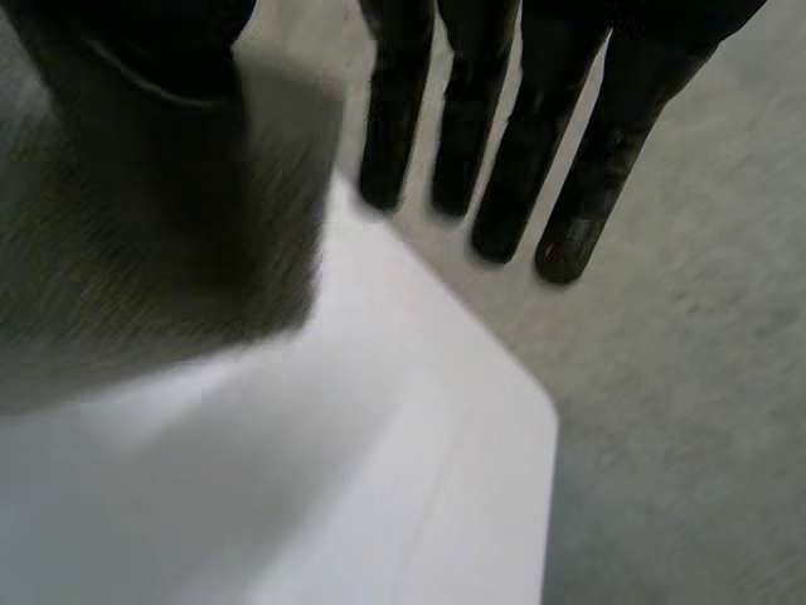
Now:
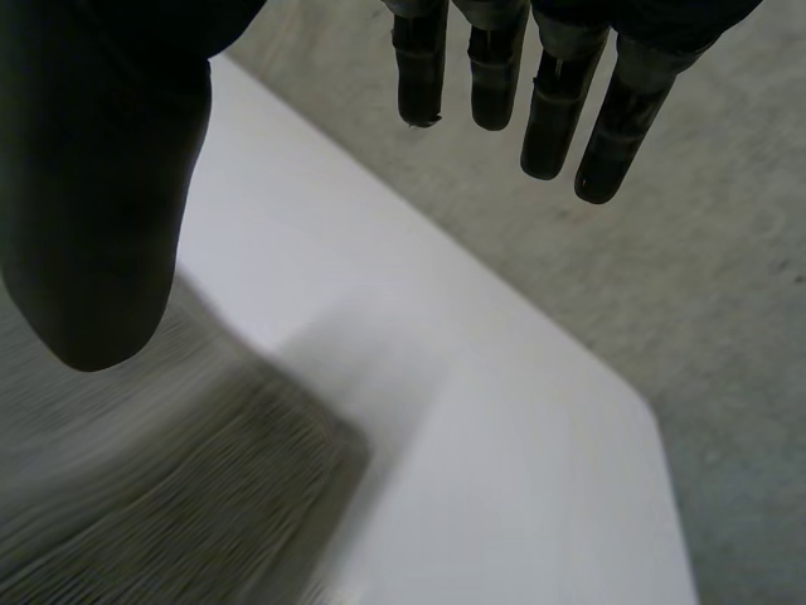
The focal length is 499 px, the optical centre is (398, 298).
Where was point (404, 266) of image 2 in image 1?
[340, 257]
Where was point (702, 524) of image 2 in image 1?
[592, 518]
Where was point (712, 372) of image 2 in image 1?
[613, 384]
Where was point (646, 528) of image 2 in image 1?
[515, 510]
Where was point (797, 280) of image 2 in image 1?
[692, 310]
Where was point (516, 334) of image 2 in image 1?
[437, 330]
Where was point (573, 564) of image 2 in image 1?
[432, 529]
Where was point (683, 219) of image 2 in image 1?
[600, 244]
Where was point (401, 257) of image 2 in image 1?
[338, 249]
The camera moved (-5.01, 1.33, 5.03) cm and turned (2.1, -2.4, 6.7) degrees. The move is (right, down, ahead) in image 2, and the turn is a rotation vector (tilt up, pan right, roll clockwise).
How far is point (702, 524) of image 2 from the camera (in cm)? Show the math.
Match in image 1: (592, 518)
Lens distortion: small
With the camera's turn undone = (592, 518) rotated by (-2.1, 2.4, -6.7) degrees = (646, 518)
Disparity in x = 646 - 702 = -56 px
Pixels from centre = 646 - 398 = 248 px
Depth = (focal length * move right - pixels from centre * move ahead) / disparity = (499 * (-5.01) - 248 * 5.03) / (-56) = (-2499.99 - 1247.44) / (-56) = -3747.43 / (-56) = 66.9 cm
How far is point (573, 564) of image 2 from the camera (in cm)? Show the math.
Match in image 1: (432, 529)
Lens distortion: small
With the camera's turn undone = (432, 529) rotated by (-2.1, 2.4, -6.7) degrees = (482, 546)
Disparity in x = 482 - 573 = -91 px
Pixels from centre = 482 - 398 = 84 px
Depth = (focal length * move right - pixels from centre * move ahead) / disparity = (499 * (-5.01) - 84 * 5.03) / (-91) = (-2499.99 - 422.52) / (-91) = -2922.51 / (-91) = 32.1 cm
